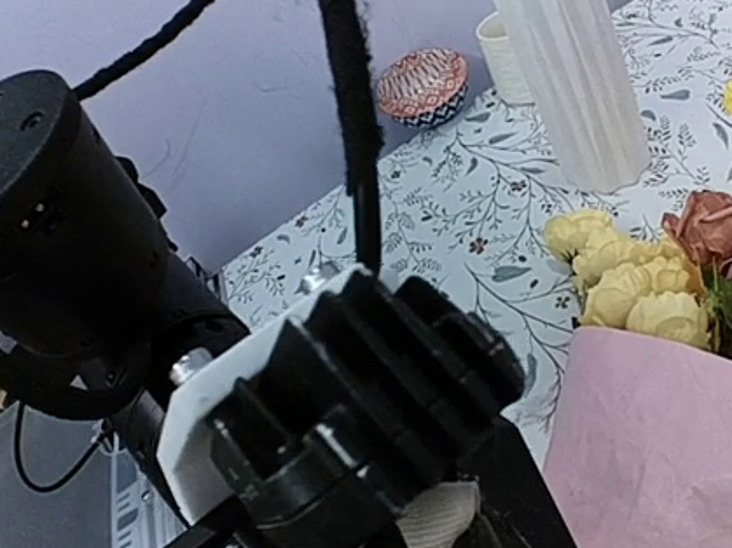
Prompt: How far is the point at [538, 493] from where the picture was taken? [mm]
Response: 132

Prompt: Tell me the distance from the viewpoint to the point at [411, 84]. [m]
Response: 0.679

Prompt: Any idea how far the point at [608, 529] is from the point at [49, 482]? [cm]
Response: 60.7

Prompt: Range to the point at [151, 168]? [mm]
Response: 693

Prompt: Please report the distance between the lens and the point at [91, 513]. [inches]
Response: 20.2

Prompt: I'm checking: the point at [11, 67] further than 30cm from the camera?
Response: yes

